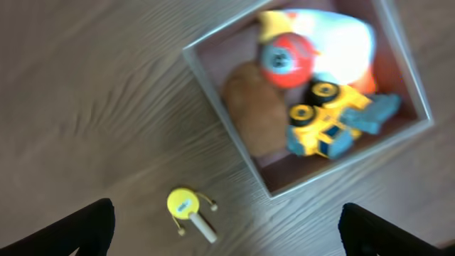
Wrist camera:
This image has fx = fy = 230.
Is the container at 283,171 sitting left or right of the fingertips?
Right
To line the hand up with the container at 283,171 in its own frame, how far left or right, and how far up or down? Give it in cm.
Right 7.3 centimeters and down 11.3 centimeters
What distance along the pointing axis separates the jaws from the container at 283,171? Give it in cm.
18.1 centimeters
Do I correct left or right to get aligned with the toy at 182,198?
Left
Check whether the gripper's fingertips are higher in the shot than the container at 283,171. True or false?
False
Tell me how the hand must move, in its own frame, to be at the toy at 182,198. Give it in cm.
Left 7.1 centimeters, down 18.1 centimeters and forward 20.1 centimeters
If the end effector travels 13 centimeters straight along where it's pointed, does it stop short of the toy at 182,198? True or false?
True
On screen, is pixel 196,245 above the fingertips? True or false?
False
